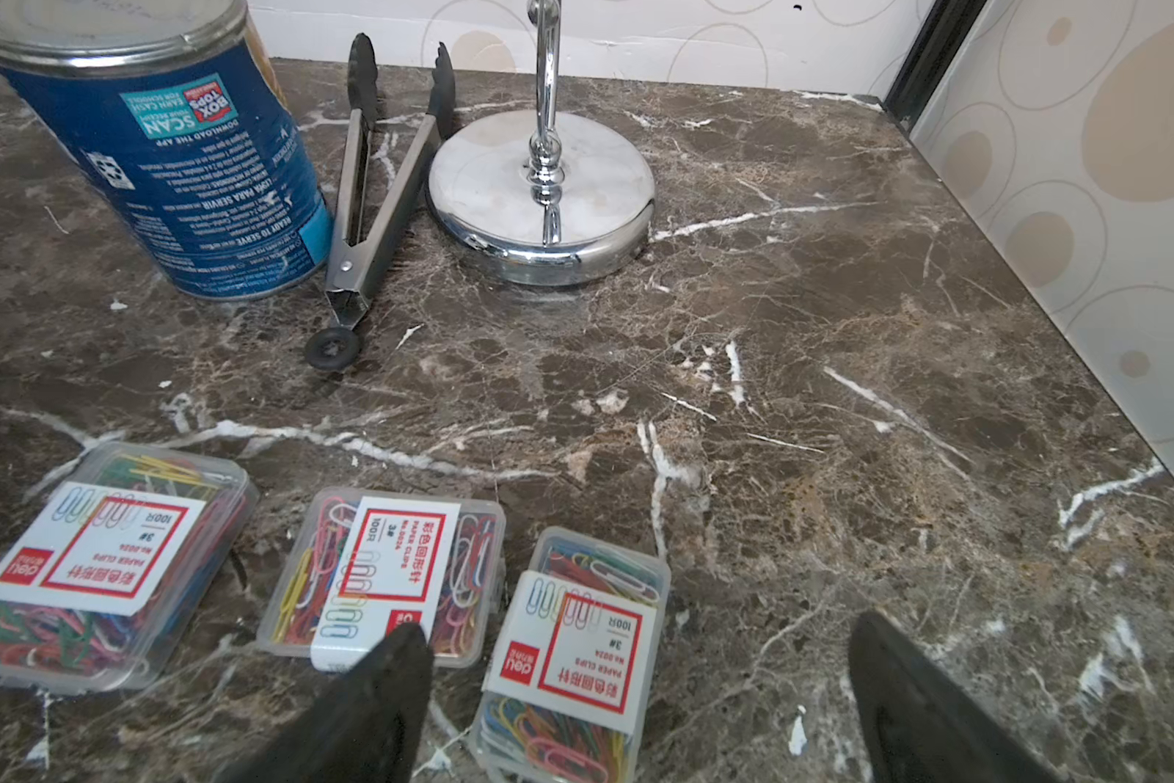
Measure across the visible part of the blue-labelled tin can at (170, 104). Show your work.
True size ≈ 8.4 cm
Endpoints: (86, 175), (255, 35)
Size in pixels = sqrt((255 - 86)^2 + (175 - 35)^2) = 219 px
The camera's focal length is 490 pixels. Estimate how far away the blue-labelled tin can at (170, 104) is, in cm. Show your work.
Depth = focal length * true size / size in pixels = 490 * 8.4 / 219 = 18.8 cm
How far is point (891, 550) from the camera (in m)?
0.226
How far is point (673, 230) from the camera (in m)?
0.331
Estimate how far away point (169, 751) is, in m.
0.155
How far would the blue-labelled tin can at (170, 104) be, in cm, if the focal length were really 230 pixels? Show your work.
Depth = focal length * true size / size in pixels = 230 * 8.4 / 219 = 8.8 cm
